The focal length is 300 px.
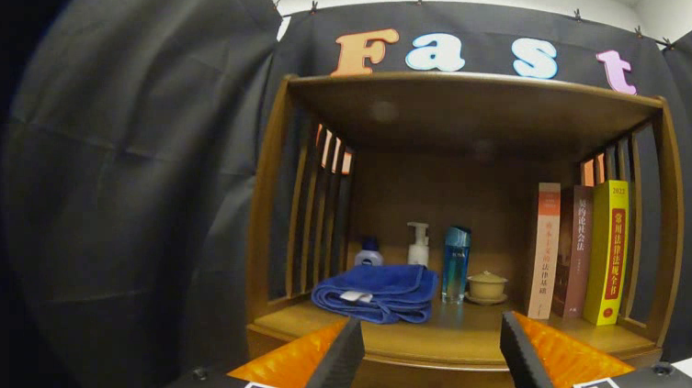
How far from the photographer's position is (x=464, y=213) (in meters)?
0.641

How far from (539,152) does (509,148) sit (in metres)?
0.077

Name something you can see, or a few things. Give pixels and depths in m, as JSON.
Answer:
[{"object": "top board", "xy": [467, 100], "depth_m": 0.394}]

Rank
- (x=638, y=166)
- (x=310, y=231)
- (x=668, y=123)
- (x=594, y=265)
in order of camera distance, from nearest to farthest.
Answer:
1. (x=668, y=123)
2. (x=638, y=166)
3. (x=594, y=265)
4. (x=310, y=231)

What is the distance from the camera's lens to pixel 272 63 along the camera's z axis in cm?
129.3

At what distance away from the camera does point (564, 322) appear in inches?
14.17

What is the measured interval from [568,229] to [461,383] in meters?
0.360

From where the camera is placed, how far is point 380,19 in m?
1.237

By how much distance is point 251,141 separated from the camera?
1144 millimetres

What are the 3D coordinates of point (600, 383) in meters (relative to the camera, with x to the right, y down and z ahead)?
(0.067, 0.065, 0.045)

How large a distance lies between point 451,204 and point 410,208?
0.095 m

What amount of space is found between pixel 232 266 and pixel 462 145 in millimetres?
896

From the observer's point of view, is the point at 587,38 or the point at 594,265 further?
the point at 587,38

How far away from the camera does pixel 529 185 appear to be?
1.961 ft

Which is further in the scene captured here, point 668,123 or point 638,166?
point 638,166

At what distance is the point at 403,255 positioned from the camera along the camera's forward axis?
67.3 cm

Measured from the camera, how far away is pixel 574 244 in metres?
0.394

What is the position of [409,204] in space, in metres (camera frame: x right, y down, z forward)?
(0.147, 0.027, 0.690)
